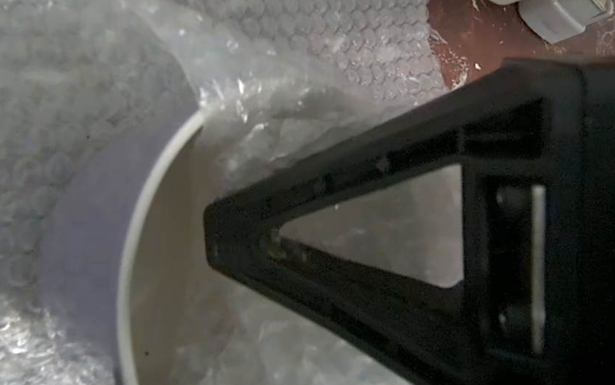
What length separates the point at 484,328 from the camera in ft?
0.33

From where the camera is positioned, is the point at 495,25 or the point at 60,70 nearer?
the point at 60,70

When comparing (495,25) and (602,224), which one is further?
(495,25)

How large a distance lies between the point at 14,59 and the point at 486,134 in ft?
0.47

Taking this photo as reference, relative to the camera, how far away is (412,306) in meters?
0.12

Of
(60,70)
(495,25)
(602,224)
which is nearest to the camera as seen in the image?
(602,224)

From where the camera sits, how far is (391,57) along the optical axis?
27.2 cm

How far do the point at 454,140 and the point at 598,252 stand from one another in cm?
2.8

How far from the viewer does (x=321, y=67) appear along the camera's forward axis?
9.41 inches

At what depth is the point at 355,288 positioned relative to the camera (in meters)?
0.12

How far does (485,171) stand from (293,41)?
15.6 centimetres

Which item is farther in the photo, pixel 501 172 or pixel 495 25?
pixel 495 25

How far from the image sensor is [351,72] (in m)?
0.25

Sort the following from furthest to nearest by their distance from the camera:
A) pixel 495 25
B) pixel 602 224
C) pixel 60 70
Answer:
pixel 495 25
pixel 60 70
pixel 602 224

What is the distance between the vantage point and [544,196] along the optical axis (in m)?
0.09

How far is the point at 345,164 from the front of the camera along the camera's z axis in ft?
0.34

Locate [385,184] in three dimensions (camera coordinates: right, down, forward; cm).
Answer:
(1.5, -0.2, 10.3)

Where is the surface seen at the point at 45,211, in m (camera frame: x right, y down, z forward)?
(-0.087, 0.006, 0.156)

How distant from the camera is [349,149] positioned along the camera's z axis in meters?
0.10

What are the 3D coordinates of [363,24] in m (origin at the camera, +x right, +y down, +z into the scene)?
(0.029, -0.085, 0.260)

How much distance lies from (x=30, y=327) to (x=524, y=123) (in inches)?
5.88
